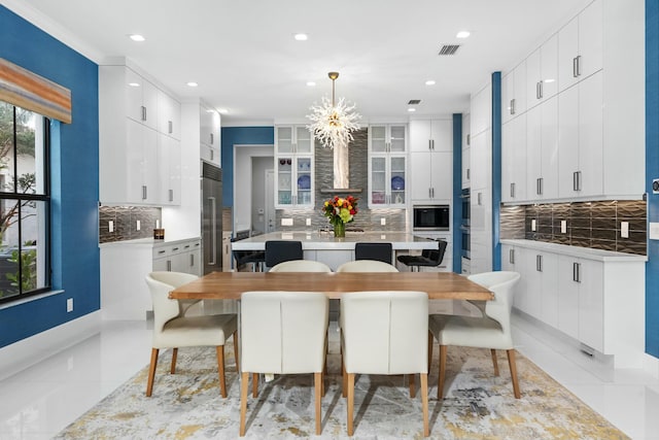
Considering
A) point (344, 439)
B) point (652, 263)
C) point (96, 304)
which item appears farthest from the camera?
point (96, 304)

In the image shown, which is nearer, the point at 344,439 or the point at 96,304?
the point at 344,439

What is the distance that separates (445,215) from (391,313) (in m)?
5.57

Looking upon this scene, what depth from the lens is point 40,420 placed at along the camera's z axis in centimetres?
243

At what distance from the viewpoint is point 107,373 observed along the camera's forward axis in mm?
3184

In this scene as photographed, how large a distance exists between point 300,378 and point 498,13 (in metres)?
3.29

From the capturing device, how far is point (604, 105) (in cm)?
329

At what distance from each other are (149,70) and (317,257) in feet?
9.69

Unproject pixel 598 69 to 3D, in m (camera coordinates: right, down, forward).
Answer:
(2.04, -1.14, 3.36)

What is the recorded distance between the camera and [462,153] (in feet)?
24.3

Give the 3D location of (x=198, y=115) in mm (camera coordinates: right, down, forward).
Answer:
(-1891, -1498, 6387)

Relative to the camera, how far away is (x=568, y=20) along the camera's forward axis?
375cm

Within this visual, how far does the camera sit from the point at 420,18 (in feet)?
12.3

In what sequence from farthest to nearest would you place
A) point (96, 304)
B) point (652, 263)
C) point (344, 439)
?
point (96, 304)
point (652, 263)
point (344, 439)

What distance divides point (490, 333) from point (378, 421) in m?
0.86

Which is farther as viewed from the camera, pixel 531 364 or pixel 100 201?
pixel 100 201

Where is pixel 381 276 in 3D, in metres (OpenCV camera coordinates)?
(0.36, 0.39, 3.08)

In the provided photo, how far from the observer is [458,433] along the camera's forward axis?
229cm

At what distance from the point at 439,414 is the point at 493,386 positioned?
0.62 meters

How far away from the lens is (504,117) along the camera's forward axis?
5.19m

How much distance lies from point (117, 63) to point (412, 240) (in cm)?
363

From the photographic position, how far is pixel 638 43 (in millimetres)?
3199

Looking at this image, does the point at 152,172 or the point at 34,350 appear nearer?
the point at 34,350
